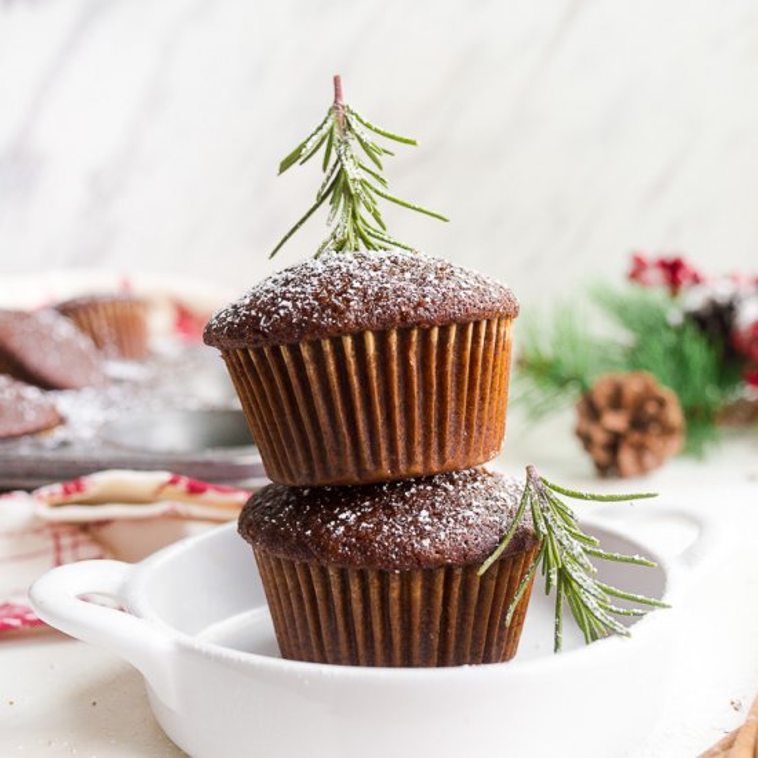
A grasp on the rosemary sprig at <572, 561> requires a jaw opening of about 42 millimeters.
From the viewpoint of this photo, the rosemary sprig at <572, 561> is 369 millimeters away.
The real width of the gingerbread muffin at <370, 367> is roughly 65 millimeters.
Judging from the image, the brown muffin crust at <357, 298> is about 68 millimeters long.
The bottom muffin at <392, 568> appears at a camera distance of 373 millimeters.
